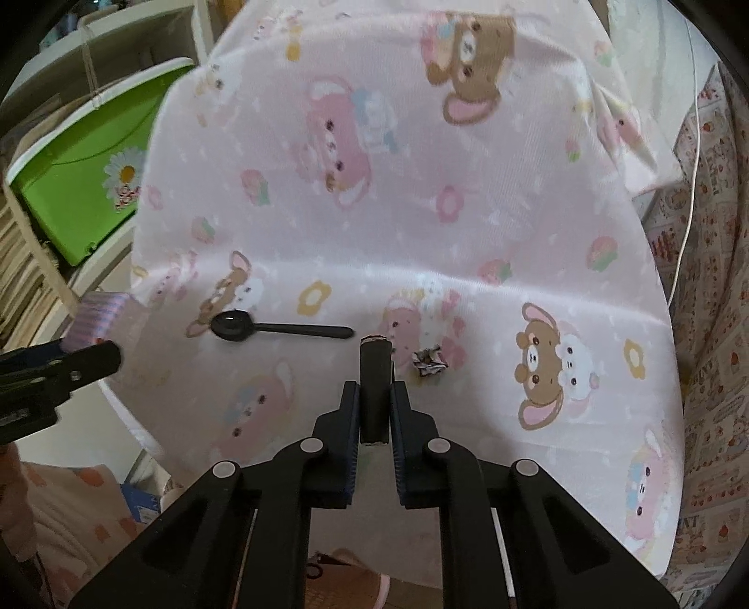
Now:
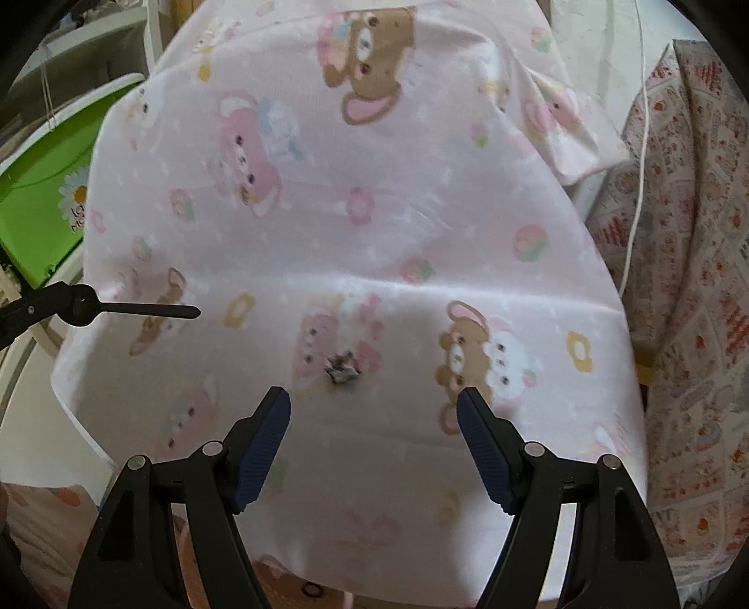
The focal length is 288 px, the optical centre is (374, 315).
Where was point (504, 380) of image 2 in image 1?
[573, 381]
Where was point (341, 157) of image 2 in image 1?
[438, 154]
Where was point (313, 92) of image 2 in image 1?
[414, 87]
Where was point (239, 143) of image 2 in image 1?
[329, 129]
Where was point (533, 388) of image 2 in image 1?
[597, 390]
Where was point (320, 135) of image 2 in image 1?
[419, 130]
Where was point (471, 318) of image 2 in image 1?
[543, 320]
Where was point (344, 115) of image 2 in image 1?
[444, 114]
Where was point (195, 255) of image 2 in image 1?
[264, 239]
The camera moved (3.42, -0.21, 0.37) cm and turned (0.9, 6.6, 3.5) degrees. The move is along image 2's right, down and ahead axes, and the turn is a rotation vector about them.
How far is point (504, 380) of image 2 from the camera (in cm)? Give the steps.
Same point in image 1: (573, 381)
Lens distortion: too large to triangulate
Estimated depth: about 16.5 cm
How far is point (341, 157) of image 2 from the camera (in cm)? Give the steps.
Same point in image 1: (438, 154)
Lens distortion: too large to triangulate
Estimated depth: about 15.2 cm
